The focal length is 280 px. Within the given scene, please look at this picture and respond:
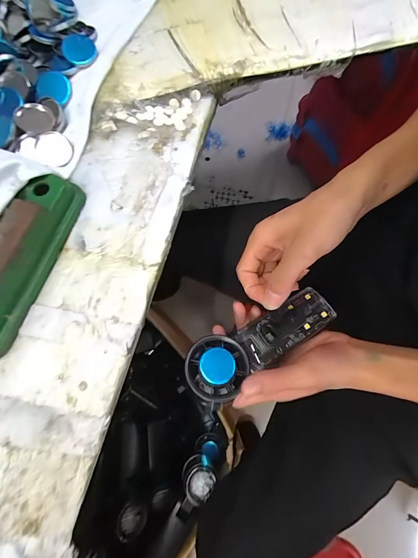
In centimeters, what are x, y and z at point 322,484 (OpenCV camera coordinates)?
(15.3, 27.3, 39.4)

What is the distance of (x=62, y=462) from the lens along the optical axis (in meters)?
0.202

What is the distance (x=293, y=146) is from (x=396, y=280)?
0.958m

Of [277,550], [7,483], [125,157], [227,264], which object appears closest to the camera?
[7,483]

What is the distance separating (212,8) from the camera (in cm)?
29.7

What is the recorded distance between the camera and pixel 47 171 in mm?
240

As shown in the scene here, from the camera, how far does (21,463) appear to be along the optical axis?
0.195 meters

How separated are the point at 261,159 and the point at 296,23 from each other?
2.960 feet

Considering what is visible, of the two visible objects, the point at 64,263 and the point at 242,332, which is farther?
the point at 242,332

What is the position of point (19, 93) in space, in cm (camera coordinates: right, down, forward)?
(-18.0, -17.8, 26.6)

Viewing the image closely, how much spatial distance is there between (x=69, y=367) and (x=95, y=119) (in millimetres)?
225

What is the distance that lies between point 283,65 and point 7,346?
37.2 cm

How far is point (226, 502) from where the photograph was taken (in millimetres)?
418

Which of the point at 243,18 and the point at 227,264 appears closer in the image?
the point at 243,18

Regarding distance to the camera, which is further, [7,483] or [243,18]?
[243,18]

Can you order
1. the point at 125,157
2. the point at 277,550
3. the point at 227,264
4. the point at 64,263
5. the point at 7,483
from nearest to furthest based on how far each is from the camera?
the point at 7,483, the point at 64,263, the point at 125,157, the point at 277,550, the point at 227,264

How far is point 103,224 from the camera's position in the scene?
0.827 feet

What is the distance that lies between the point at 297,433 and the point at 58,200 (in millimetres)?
421

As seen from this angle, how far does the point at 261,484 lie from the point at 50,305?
373 millimetres

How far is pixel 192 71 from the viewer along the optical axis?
27.8 centimetres

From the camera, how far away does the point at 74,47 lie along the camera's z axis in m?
0.262

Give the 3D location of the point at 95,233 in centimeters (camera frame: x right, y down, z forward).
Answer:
(-9.9, -4.1, 25.1)

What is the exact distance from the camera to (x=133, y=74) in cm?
27.2
